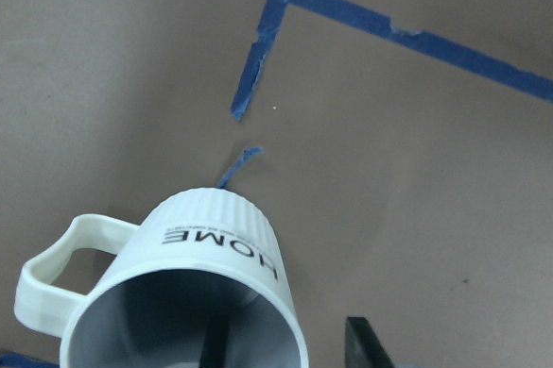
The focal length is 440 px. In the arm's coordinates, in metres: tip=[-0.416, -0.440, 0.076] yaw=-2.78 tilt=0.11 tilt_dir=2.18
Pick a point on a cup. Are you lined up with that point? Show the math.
Cup: at (200, 260)
Spot straight below the gripper: (287, 343)
Error right in the picture ≈ -0.029 m
Error up in the picture ≈ 0.038 m
Picture right, in the arm's axes = (cos(yaw), sin(yaw)) = (cos(-2.78), sin(-2.78)) = (-0.935, -0.354)
Picture up, in the arm's axes = (-sin(yaw), cos(yaw)) = (0.354, -0.935)
Move = error right * picture right + error up * picture up = -0.029 * (-0.935, -0.354) + 0.038 * (0.354, -0.935) = (0.041, -0.025) m
Goal = tip + move = (-0.416, -0.440) + (0.041, -0.025) = (-0.375, -0.465) m
Length of the move = sqrt(0.041^2 + (-0.025)^2) = 0.048 m
Lined up (within 0.02 m)? 0.048 >= 0.02, so no
